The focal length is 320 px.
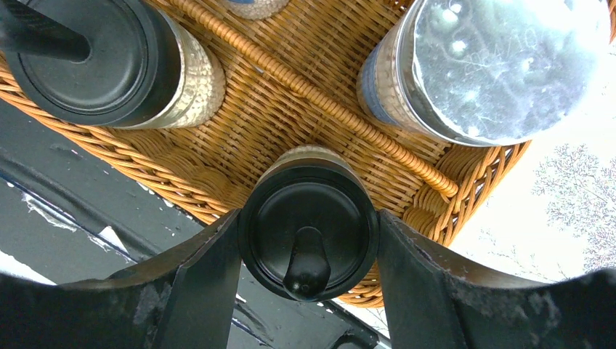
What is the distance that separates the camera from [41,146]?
248mm

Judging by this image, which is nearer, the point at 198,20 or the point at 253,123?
the point at 198,20

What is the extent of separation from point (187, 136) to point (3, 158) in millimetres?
150

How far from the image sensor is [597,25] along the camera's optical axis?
3.46 inches

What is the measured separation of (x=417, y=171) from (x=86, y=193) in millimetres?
258

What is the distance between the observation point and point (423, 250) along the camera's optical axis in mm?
99

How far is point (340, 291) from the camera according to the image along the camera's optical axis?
1.60 inches

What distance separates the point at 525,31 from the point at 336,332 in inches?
3.74

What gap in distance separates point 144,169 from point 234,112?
0.080 metres

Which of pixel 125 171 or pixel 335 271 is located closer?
pixel 335 271

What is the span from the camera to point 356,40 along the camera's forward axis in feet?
0.756

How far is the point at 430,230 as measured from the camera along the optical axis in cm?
20.7

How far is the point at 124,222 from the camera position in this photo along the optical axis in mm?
261

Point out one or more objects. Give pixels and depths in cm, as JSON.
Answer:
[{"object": "shaker", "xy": [501, 65], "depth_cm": 9.0}]

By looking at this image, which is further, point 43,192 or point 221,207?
point 43,192

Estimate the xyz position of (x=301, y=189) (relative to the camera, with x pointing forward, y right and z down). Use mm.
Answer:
(129, -4, 5)

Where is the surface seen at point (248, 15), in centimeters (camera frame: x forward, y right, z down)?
(21.4, -4.3, -11.1)

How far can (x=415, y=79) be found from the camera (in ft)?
0.307
